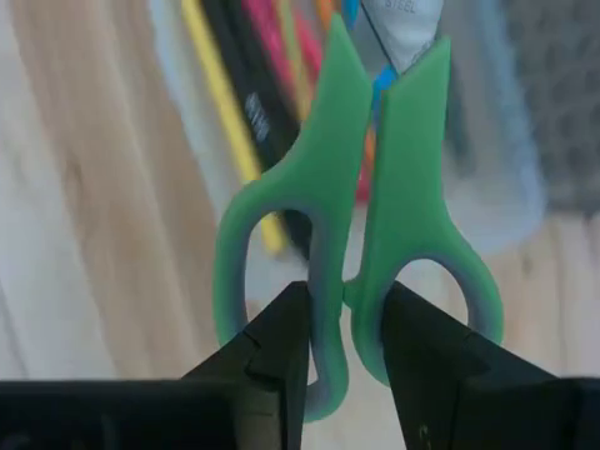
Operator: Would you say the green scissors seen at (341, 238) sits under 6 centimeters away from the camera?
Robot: no
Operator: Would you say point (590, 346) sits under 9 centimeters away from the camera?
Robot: no
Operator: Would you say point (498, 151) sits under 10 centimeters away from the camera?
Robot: no
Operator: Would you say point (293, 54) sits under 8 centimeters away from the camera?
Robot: no
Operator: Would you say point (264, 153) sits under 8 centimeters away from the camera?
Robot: no
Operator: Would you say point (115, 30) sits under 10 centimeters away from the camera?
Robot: no
